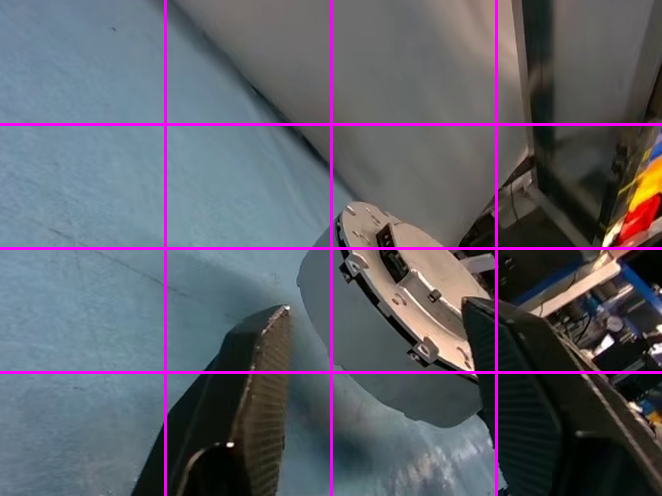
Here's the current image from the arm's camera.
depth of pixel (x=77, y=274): 13.7 centimeters.
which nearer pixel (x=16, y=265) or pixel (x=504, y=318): Pixel (x=504, y=318).
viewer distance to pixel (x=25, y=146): 15.1 centimeters.
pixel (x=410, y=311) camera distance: 16.2 centimeters.
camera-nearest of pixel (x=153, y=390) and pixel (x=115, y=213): Pixel (x=153, y=390).
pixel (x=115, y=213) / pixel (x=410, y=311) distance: 11.8 centimeters.
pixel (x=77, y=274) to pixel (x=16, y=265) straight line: 1.9 centimeters.
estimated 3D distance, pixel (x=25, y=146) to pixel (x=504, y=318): 15.9 centimeters.
